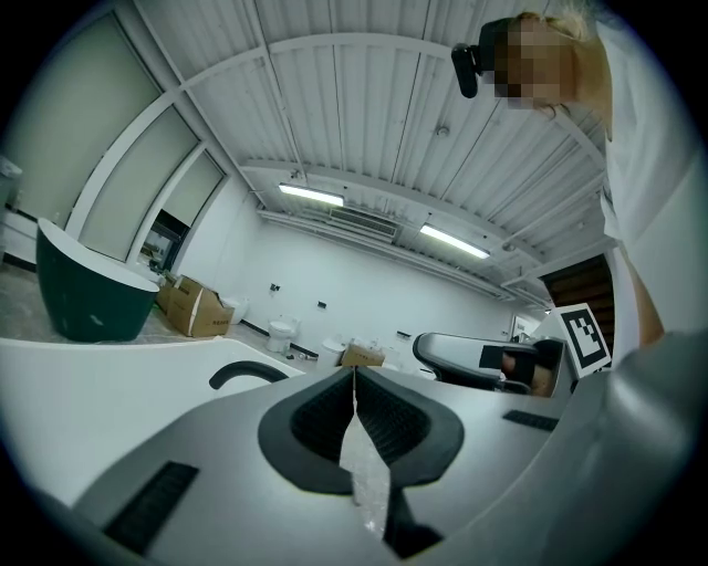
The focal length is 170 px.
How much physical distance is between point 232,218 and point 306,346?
3.09m

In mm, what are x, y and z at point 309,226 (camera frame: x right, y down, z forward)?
(-943, -1250, 3451)

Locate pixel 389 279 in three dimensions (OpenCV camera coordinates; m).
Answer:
(0.796, -0.095, 3.518)

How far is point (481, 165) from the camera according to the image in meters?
1.33

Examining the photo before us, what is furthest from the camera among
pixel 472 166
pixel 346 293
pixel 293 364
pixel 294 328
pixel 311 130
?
pixel 346 293

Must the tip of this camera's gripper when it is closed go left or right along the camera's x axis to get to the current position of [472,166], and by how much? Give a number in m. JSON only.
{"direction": "right", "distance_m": 1.339}

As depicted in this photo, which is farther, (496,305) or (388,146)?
(496,305)

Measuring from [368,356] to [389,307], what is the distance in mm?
1304

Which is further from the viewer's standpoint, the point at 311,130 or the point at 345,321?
the point at 345,321

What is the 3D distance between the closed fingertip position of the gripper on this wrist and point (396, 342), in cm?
346.0

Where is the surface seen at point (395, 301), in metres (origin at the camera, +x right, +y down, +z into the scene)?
(0.895, 0.372, 3.420)

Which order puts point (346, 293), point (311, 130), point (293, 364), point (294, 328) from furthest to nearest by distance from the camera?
point (346, 293)
point (294, 328)
point (293, 364)
point (311, 130)

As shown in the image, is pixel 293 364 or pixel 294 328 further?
pixel 294 328

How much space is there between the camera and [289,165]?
7.353 ft

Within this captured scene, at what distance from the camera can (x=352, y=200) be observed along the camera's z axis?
282.2cm

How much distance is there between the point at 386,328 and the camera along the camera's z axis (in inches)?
130.23

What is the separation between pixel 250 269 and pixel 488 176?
4.63 meters

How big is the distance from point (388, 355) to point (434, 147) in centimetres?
321.9

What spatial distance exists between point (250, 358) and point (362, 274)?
2.86 metres

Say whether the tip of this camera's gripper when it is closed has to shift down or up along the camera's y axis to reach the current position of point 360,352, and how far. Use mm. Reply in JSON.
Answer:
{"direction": "down", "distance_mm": 968}

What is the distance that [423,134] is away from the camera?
1317 millimetres

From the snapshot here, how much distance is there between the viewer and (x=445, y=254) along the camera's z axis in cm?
333.1

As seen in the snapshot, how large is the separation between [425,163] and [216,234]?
12.018ft

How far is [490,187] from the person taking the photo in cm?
151.6

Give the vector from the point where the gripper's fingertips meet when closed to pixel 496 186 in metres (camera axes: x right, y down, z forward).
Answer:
(1.704, -1.219, 1.347)

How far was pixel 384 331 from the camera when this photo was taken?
3.30 meters

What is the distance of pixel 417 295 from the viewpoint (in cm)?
343.7
